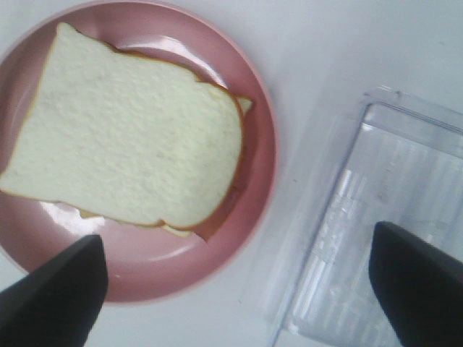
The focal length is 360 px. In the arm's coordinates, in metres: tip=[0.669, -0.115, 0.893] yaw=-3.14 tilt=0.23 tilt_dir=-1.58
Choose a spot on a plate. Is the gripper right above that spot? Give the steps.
Plate: pixel (153, 263)
Going straight down, the gripper lands at: (226, 182)
Gap right in the picture: about -0.053 m
Gap up in the picture: about -0.065 m
Picture right, in the arm's axes = (cos(yaw), sin(yaw)) = (cos(-3.14), sin(-3.14)) = (-1.000, -0.002)
Picture up, in the arm's axes = (-sin(yaw), cos(yaw)) = (0.002, -1.000)
Move = gap right * picture right + gap up * picture up = -0.053 * (-1.000, -0.002) + (-0.065) * (0.002, -1.000) = (0.053, 0.065) m
Goal = tip + move = (0.669, -0.115) + (0.053, 0.065) = (0.722, -0.050) m
Length of the move = sqrt(0.053^2 + 0.065^2) = 0.084 m
Lined up (within 0.02 m)? 0.084 >= 0.02, so no
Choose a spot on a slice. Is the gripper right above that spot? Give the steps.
Slice: pixel (127, 140)
Going straight down, the gripper lands at: (226, 182)
Gap right in the picture: about -0.068 m
Gap up in the picture: about 0.027 m
Picture right, in the arm's axes = (cos(yaw), sin(yaw)) = (cos(-3.14), sin(-3.14)) = (-1.000, -0.002)
Picture up, in the arm's axes = (-sin(yaw), cos(yaw)) = (0.002, -1.000)
Move = gap right * picture right + gap up * picture up = -0.068 * (-1.000, -0.002) + 0.027 * (0.002, -1.000) = (0.068, -0.027) m
Goal = tip + move = (0.669, -0.115) + (0.068, -0.027) = (0.737, -0.142) m
Length of the move = sqrt(0.068^2 + (-0.027)^2) = 0.073 m
Lined up (within 0.02 m)? 0.073 >= 0.02, so no
